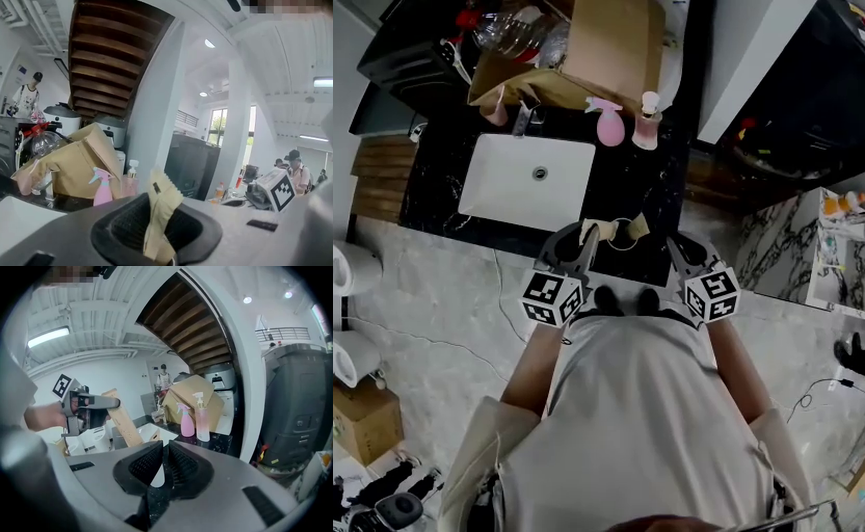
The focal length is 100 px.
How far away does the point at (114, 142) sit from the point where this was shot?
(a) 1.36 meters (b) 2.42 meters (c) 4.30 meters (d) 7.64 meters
a
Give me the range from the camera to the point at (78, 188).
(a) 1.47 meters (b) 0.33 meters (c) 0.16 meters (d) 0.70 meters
b
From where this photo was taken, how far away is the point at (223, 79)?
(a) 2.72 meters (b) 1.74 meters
b
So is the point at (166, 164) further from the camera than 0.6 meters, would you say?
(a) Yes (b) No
a
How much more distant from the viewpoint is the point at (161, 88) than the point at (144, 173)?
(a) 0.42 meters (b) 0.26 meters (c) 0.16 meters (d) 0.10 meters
c
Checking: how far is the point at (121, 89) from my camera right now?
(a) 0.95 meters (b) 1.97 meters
b
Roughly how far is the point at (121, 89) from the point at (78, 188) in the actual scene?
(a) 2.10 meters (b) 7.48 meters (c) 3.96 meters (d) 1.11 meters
a
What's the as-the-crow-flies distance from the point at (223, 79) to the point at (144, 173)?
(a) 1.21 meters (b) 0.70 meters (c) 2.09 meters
c
